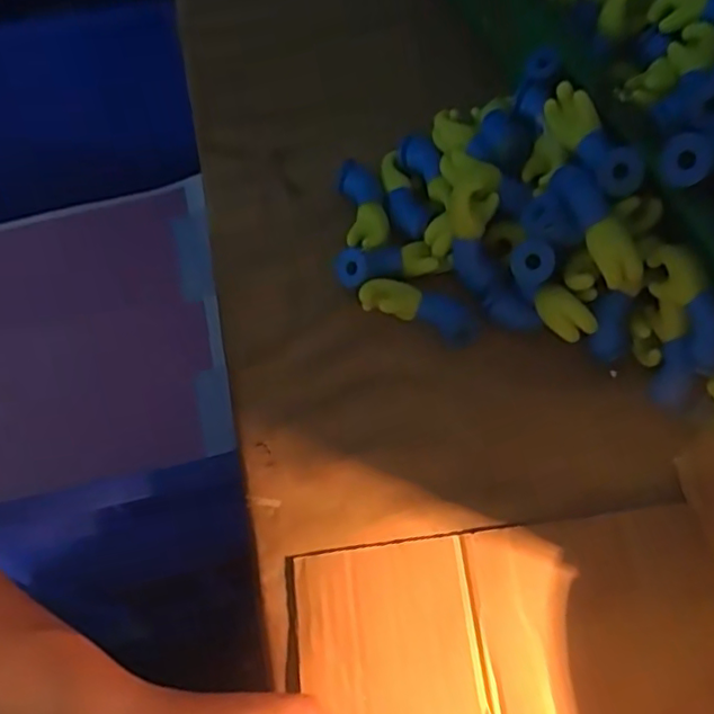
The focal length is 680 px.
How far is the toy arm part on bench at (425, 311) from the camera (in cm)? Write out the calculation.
Opposite edges: (360, 286), (476, 330)
Actual size: about 7.0 cm
Size in the image = sqrt((476 - 360)^2 + (330 - 286)^2) = 124 px
Depth = focal length * actual size / size in the image = 680 * 7.0 / 124 = 38.4 cm
